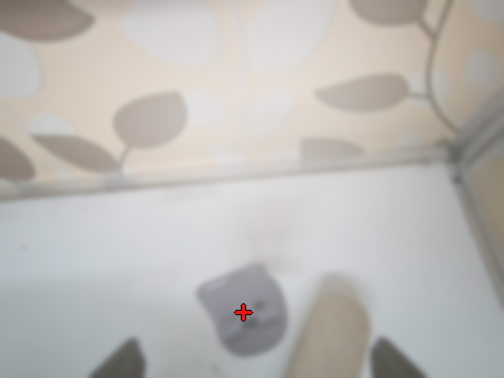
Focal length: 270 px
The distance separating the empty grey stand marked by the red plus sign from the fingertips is 0.152 meters.
